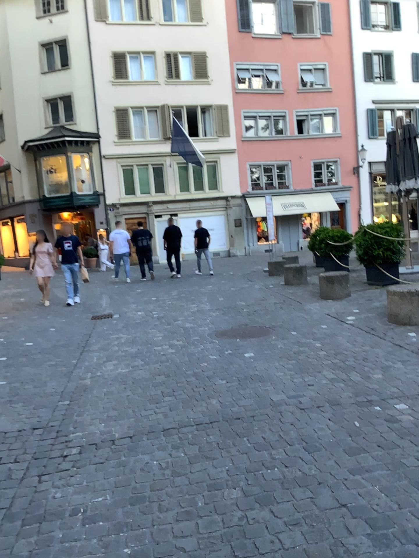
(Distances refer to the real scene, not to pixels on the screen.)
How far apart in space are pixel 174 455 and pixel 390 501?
118cm

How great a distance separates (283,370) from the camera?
4.04 meters

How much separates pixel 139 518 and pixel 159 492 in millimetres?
209

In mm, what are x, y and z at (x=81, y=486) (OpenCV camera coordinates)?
(-677, 1131, 2475)

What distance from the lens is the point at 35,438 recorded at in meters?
3.16

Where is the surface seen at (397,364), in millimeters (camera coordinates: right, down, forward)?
(1604, 776, 3971)

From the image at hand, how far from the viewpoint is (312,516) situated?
79.3 inches

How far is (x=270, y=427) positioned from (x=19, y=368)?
3075 millimetres

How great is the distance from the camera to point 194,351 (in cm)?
498

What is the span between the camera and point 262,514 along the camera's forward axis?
6.76ft

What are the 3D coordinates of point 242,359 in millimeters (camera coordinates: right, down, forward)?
(324, 836, 4492)

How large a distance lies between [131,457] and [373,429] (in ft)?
4.75

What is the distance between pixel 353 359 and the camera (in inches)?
164

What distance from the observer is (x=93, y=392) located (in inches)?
157

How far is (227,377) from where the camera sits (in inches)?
158

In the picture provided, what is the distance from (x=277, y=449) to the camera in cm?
264
